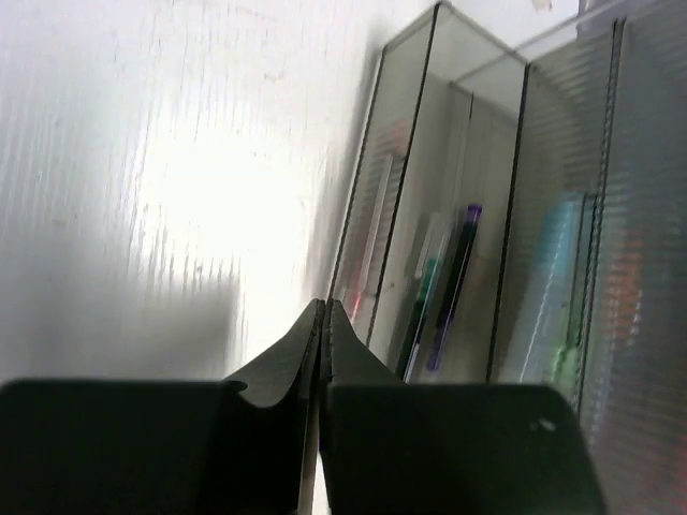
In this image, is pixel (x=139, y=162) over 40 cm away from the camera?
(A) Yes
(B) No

(B) No

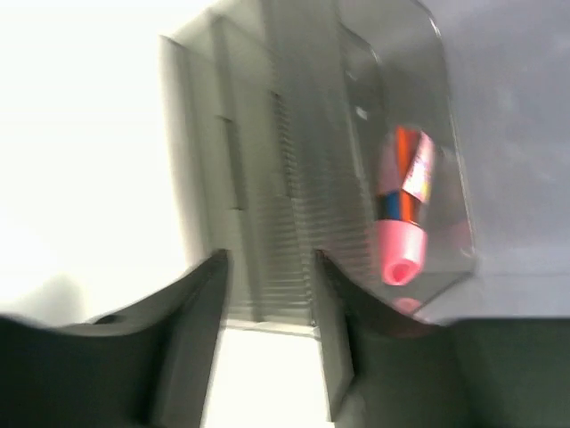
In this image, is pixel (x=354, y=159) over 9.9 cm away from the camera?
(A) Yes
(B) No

(A) Yes

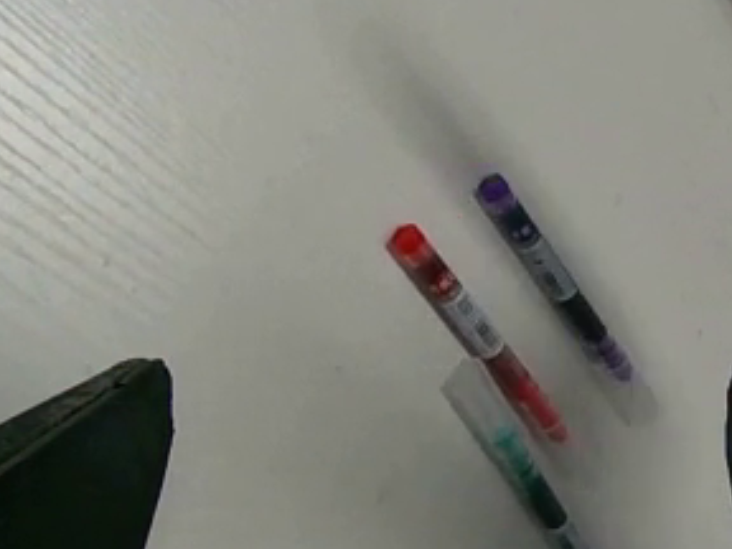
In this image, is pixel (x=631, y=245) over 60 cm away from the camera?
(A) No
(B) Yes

(A) No

